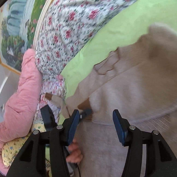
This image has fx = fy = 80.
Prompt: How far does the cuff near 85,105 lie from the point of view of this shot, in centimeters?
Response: 29.9 centimeters

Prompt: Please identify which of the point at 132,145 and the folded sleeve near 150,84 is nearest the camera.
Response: the point at 132,145

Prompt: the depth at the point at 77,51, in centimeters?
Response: 47.9 centimeters

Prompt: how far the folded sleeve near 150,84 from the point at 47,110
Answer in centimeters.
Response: 26.5 centimeters

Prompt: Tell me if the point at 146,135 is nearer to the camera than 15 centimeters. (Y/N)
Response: Y

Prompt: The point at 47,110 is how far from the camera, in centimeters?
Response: 21.2 centimeters

